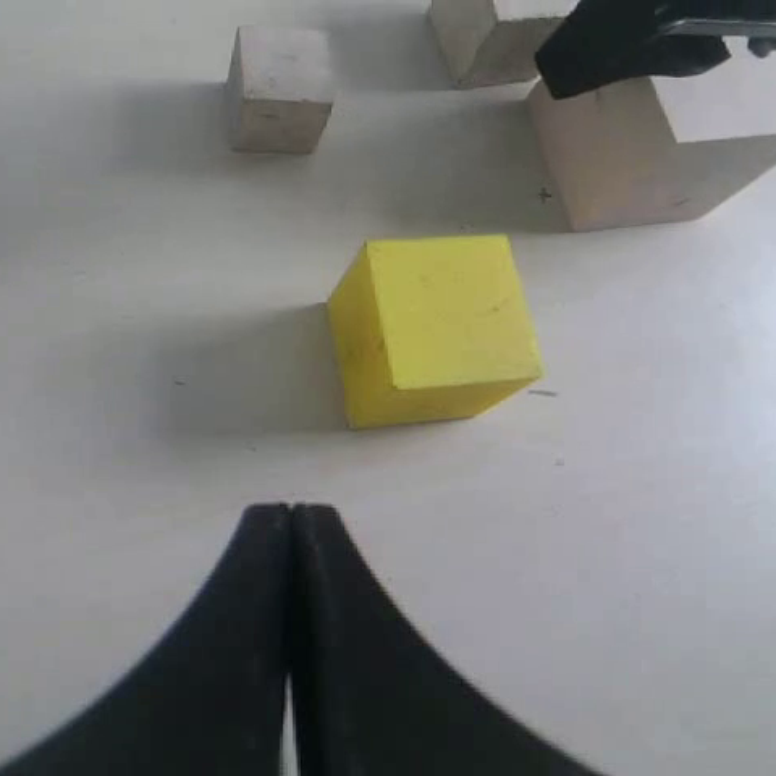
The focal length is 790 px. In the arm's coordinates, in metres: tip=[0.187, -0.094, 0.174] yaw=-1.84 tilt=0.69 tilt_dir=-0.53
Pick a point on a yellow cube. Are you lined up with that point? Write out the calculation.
Yellow cube: pixel (430, 324)
Going straight down, the gripper lands at: (187, 585)
Offset right in the image ≈ 0.081 m
Offset up in the image ≈ 0.092 m
Image right, in the arm's axes = (cos(yaw), sin(yaw)) = (cos(-1.84), sin(-1.84)) = (-0.266, -0.964)
Image up, in the arm's axes = (-sin(yaw), cos(yaw)) = (0.964, -0.266)
Move = offset right * image right + offset up * image up = 0.081 * (-0.266, -0.964) + 0.092 * (0.964, -0.266) = (0.067, -0.103) m
Goal = tip + move = (0.187, -0.094) + (0.067, -0.103) = (0.254, -0.197) m
Distance to move = sqrt(0.067^2 + (-0.103)^2) = 0.123 m
Lined up (within 0.02 m)? 0.123 >= 0.02, so no
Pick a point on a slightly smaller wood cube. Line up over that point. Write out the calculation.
Slightly smaller wood cube: pixel (280, 80)
Going straight down, the gripper lands at: (187, 585)
Offset right in the image ≈ 0.029 m
Offset up in the image ≈ 0.209 m
Image right, in the arm's axes = (cos(yaw), sin(yaw)) = (cos(-1.84), sin(-1.84)) = (-0.266, -0.964)
Image up, in the arm's axes = (-sin(yaw), cos(yaw)) = (0.964, -0.266)
Move = offset right * image right + offset up * image up = 0.029 * (-0.266, -0.964) + 0.209 * (0.964, -0.266) = (0.194, -0.084) m
Goal = tip + move = (0.187, -0.094) + (0.194, -0.084) = (0.381, -0.178) m
Distance to move = sqrt(0.194^2 + (-0.084)^2) = 0.211 m
Already lined up (within 0.02 m)? 0.211 >= 0.02, so no
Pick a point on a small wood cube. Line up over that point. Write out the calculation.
Small wood cube: pixel (492, 39)
Going straight down, the gripper lands at: (187, 585)
Offset right in the image ≈ 0.129 m
Offset up in the image ≈ 0.245 m
Image right, in the arm's axes = (cos(yaw), sin(yaw)) = (cos(-1.84), sin(-1.84)) = (-0.266, -0.964)
Image up, in the arm's axes = (-sin(yaw), cos(yaw)) = (0.964, -0.266)
Move = offset right * image right + offset up * image up = 0.129 * (-0.266, -0.964) + 0.245 * (0.964, -0.266) = (0.202, -0.190) m
Goal = tip + move = (0.187, -0.094) + (0.202, -0.190) = (0.389, -0.284) m
Distance to move = sqrt(0.202^2 + (-0.190)^2) = 0.277 m
Already lined up (within 0.02 m)? 0.277 >= 0.02, so no
